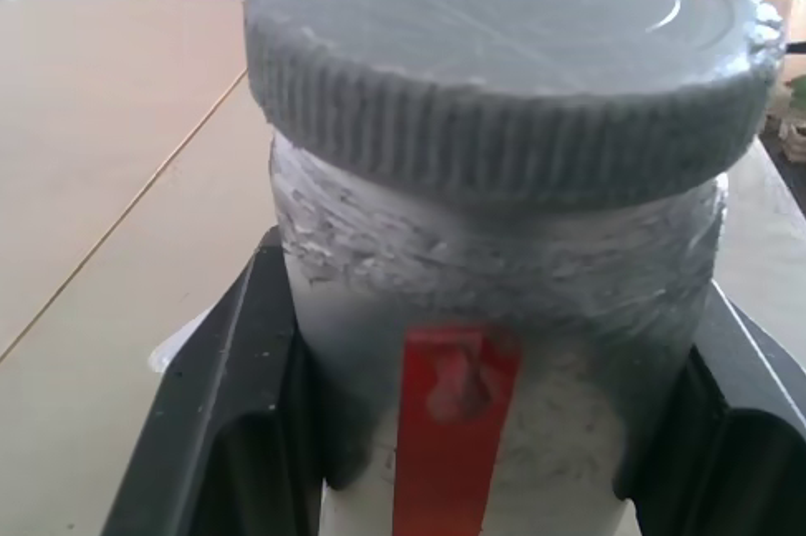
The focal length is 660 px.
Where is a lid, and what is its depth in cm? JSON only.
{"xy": [550, 111], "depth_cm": 5.0}
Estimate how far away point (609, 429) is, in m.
0.062
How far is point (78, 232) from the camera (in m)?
0.370
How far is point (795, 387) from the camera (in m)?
0.063
